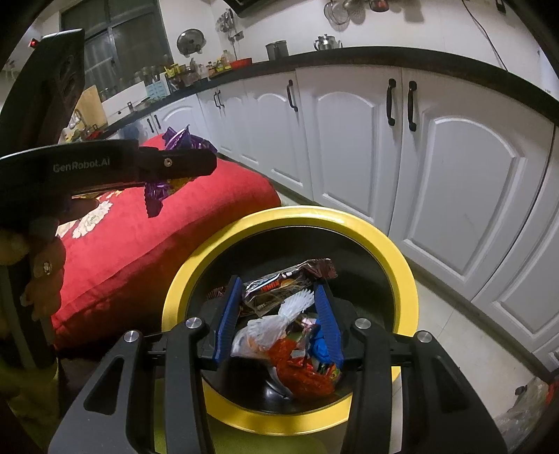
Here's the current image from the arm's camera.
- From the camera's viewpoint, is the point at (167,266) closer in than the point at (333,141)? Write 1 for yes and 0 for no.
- 1
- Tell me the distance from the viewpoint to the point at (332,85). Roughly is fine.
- About 0.52 m from the camera.
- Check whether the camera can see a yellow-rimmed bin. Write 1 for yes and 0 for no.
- 1
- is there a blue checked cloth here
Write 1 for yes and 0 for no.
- 0
